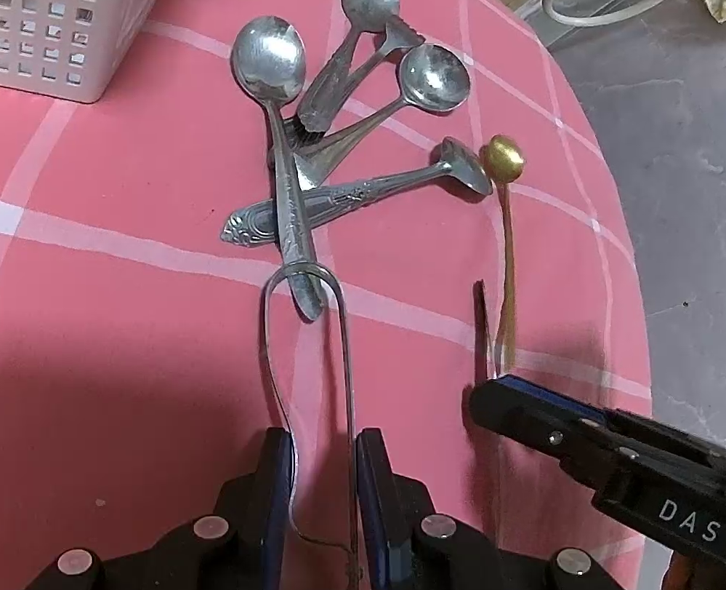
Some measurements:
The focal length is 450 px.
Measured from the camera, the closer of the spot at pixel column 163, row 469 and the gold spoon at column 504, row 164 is the spot at pixel column 163, row 469.
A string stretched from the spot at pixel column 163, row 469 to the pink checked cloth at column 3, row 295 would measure 65 mm.
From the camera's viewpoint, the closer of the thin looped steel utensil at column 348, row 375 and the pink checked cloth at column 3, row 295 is the pink checked cloth.
